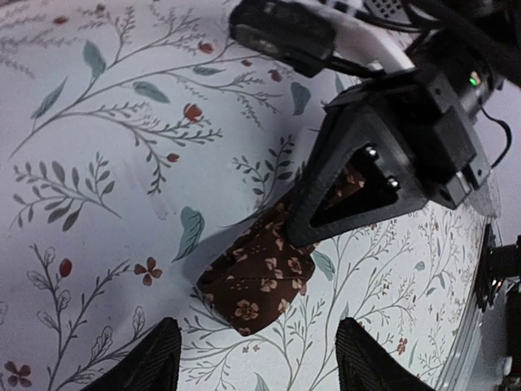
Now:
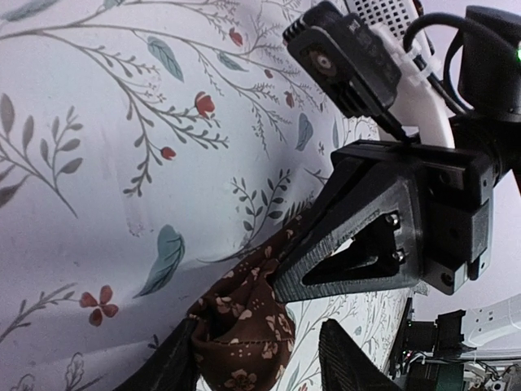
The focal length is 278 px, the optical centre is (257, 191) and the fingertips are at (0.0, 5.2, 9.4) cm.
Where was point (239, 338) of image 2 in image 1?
[234, 275]
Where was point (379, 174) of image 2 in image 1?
[344, 116]
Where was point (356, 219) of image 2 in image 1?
[334, 161]
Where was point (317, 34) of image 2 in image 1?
[243, 29]
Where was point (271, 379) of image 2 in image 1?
[273, 309]
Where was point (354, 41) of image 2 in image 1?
[274, 20]
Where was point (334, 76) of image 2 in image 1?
[278, 52]
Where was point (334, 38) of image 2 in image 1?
[256, 27]
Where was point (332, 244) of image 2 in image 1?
[323, 188]
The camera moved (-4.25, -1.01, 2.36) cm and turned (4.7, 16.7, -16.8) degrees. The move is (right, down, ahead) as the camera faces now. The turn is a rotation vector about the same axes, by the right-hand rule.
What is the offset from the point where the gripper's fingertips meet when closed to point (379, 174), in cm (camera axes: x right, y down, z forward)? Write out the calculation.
Match in image 1: (344, 116)
Lens distortion: small
Corrected for the turn = (344, 116) rotated by (-4.7, -16.7, 16.8) degrees = (274, 158)
Parallax in x = 274 - 379 = -105 px
Pixels from centre = 274 - 257 = 17 px
Depth = (focal length * move right - pixels from centre * move ahead) / parallax = (278 * (-4.25) - 17 * 2.36) / (-105) = (-1181.5 - 40.12) / (-105) = -1221.62 / (-105) = 11.6 cm
Right of the camera ~ 5.4 cm
Down from the camera ~ -0.7 cm
From the fingertips = (right, down, depth) - fingertips = (5.4, -0.7, 11.6) - (0.0, 5.2, 9.4) = (5.4, -5.9, 2.2) cm
Would the fingertips close on that exact spot? no
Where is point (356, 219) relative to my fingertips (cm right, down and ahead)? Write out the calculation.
Match in image 1: (334, 161)
Lens distortion: small
Corrected for the turn = (334, 161) rotated by (-4.7, -16.7, 16.8) degrees = (254, 195)
Parallax in x = 254 - 356 = -102 px
Pixels from centre = 254 - 257 = -3 px
Depth = (focal length * move right - pixels from centre * move ahead) / parallax = (278 * (-4.25) - (-3) * 2.36) / (-102) = (-1181.5 - (-7.08)) / (-102) = -1174.42 / (-102) = 11.5 cm
Right of the camera ~ 4.3 cm
Down from the camera ~ 1.2 cm
From the fingertips = (right, down, depth) - fingertips = (4.3, 1.2, 11.5) - (0.0, 5.2, 9.4) = (4.3, -4.0, 2.1) cm
Would the fingertips close on that exact spot? no
